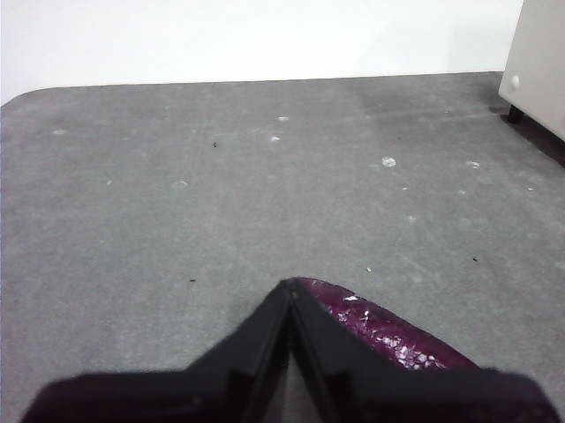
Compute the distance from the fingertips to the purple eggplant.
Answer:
10.6 centimeters
